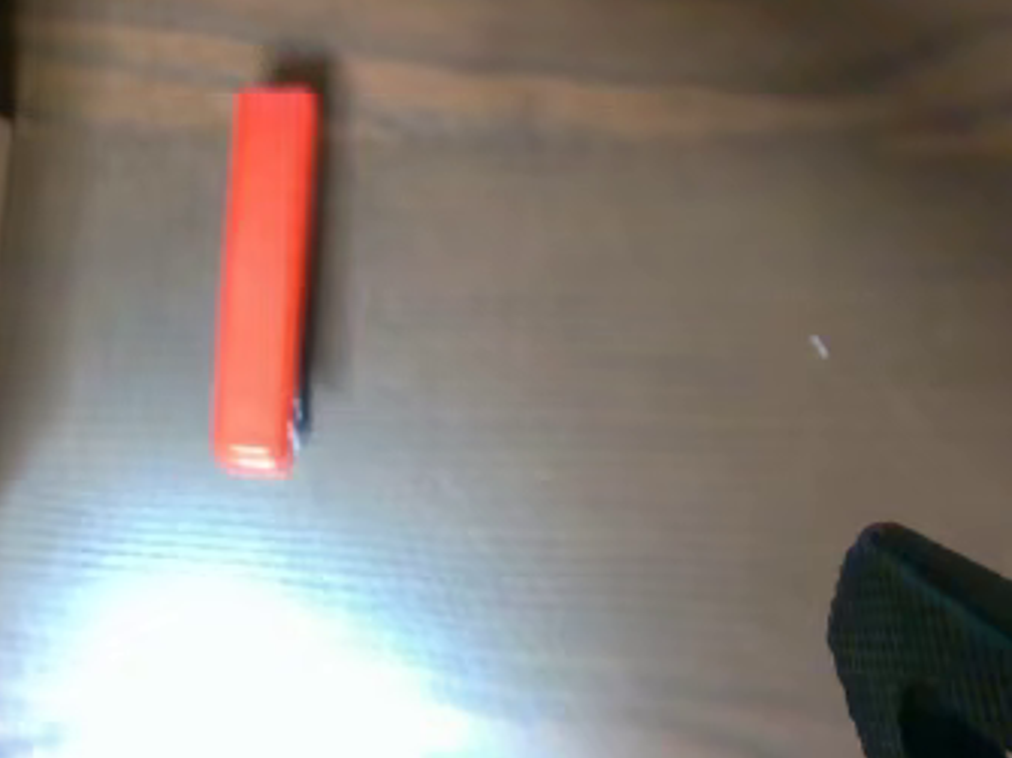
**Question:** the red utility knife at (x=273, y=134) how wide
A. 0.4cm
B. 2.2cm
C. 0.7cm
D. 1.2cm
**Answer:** B.

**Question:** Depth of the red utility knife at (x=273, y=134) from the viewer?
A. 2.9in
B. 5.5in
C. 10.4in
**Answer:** C.

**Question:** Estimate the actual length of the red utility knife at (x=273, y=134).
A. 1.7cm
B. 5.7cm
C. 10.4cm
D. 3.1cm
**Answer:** C.

